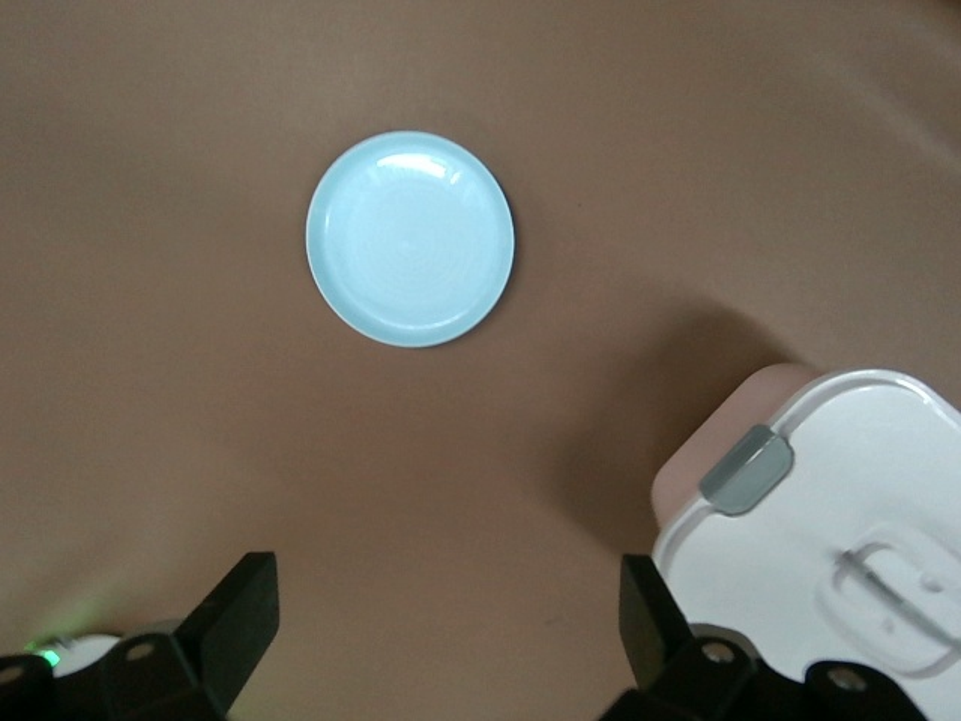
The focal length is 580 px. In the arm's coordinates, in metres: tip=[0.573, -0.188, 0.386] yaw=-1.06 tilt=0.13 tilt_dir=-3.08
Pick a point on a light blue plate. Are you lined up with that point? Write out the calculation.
Light blue plate: at (409, 217)
Spot straight below the gripper: (497, 349)
Offset right in the picture: about -0.076 m
Offset up in the picture: about 0.122 m
Picture right, in the arm's axes = (cos(yaw), sin(yaw)) = (cos(-1.06), sin(-1.06)) = (0.489, -0.872)
Picture up, in the arm's axes = (-sin(yaw), cos(yaw)) = (0.872, 0.489)
Move = offset right * picture right + offset up * picture up = -0.076 * (0.489, -0.872) + 0.122 * (0.872, 0.489) = (0.069, 0.126) m
Target = tip + move = (0.573, -0.188) + (0.069, 0.126) = (0.642, -0.062) m
Length of the move = sqrt(0.069^2 + 0.126^2) = 0.144 m
Lined up (within 0.02 m)? 0.144 >= 0.02, so no
